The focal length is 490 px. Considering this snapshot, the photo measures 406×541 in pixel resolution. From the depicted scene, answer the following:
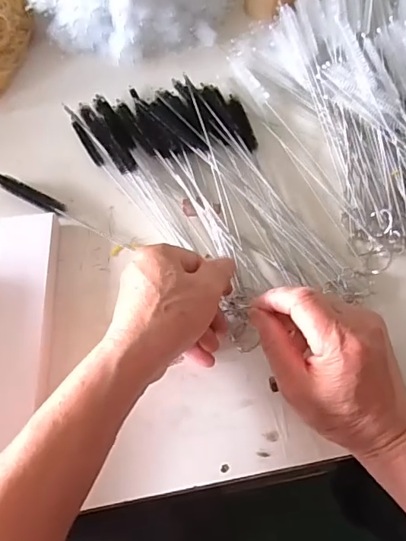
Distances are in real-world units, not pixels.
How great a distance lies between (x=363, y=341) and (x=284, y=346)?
55 millimetres

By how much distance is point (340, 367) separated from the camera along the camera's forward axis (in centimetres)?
30.3

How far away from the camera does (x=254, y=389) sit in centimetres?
38.3

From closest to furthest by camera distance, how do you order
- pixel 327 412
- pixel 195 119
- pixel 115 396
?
1. pixel 115 396
2. pixel 327 412
3. pixel 195 119

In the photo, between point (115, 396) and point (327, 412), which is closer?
point (115, 396)

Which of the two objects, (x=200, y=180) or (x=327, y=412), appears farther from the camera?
(x=200, y=180)

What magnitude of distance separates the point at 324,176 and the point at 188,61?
0.774ft

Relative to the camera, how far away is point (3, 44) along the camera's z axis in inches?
22.26

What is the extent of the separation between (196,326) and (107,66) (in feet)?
1.293

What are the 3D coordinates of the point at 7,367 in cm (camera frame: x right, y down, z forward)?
(-15.3, 7.6, 38.7)

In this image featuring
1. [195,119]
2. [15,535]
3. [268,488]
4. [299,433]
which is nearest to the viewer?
[15,535]

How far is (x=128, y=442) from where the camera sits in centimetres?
36.3

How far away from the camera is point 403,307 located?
1.338 feet

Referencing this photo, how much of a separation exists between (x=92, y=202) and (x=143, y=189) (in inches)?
2.18

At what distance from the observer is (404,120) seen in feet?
1.519

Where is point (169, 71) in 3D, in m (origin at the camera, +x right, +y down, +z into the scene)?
(-0.039, -0.235, 0.588)

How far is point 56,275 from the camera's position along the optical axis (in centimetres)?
45.1

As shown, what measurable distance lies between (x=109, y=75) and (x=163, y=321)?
0.382 meters

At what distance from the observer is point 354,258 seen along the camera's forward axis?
0.433 m

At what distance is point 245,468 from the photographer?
355mm

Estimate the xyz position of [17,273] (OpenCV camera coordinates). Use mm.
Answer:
(-161, 3, 431)

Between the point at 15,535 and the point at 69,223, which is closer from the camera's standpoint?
the point at 15,535

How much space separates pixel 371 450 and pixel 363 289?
14.5cm
